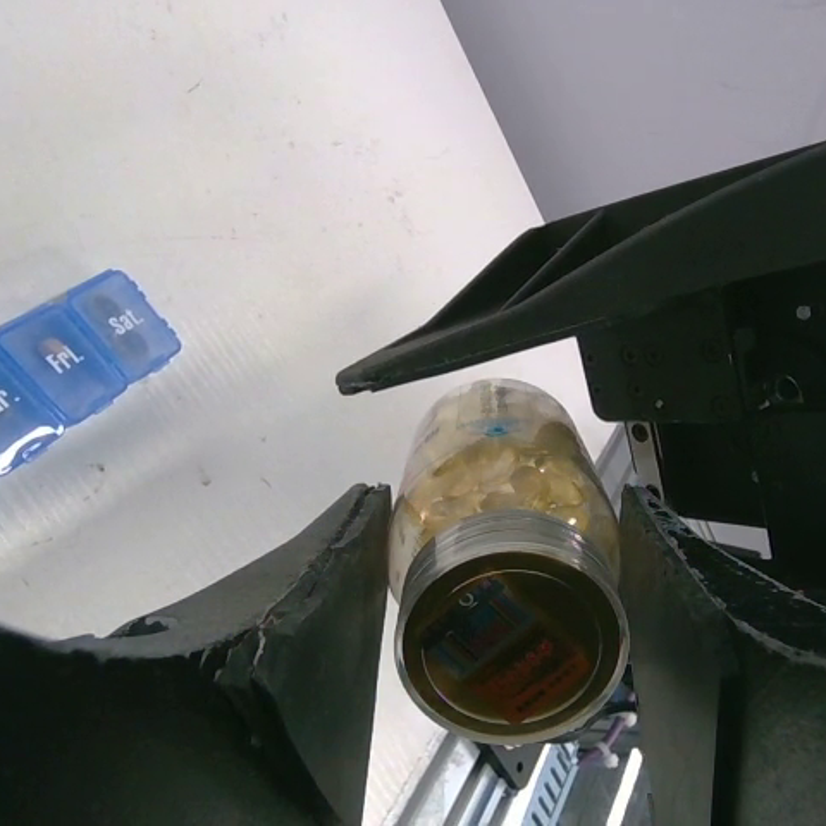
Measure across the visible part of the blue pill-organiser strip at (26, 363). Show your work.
Physical span ≈ 3.8 cm
Edge pixels: (2, 328), (69, 425)
Span in pixels = √((69 − 2)² + (425 − 328)²) = 118 px
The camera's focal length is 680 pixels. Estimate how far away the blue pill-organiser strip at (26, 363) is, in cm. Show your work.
Depth = focal length × physical span / span in pixels = 680 × 3.8 / 118 = 21.9 cm
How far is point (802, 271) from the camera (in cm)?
15.3
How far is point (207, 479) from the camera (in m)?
0.293
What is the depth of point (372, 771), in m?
0.329
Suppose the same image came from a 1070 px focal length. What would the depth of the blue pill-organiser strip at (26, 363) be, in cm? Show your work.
Depth = focal length × physical span / span in pixels = 1070 × 3.8 / 118 = 34.5 cm
